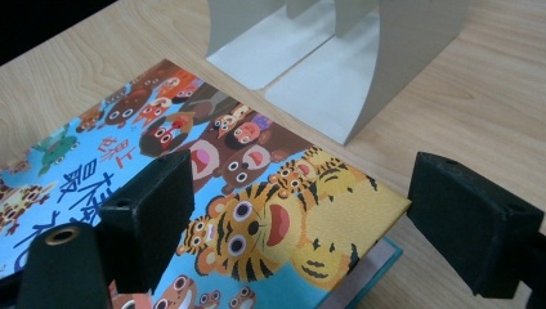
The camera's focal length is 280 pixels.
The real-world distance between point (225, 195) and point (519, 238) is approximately 12.9 centimeters.
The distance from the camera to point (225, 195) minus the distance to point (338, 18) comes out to -4.1 centimeters.
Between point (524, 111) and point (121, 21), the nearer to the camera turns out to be point (524, 111).
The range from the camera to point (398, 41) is 15.1 centimeters.
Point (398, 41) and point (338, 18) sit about 6.6 centimeters from each other.
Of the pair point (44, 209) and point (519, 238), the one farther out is point (44, 209).
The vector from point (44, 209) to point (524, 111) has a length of 31.2 centimeters.
